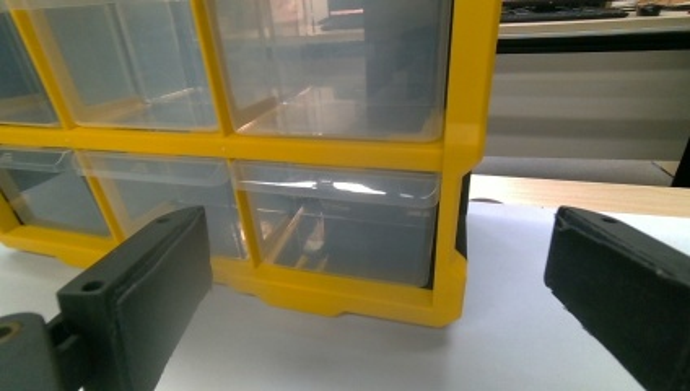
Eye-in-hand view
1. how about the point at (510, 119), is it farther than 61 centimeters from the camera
Yes
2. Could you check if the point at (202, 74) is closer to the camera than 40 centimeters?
Yes
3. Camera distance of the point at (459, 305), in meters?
Looks like 0.199 meters.
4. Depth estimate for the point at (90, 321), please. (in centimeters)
Roughly 5.0 centimeters from the viewpoint.
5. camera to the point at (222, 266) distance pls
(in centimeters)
It's about 24.9 centimeters away.
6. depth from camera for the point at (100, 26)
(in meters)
Roughly 0.190 meters from the viewpoint.
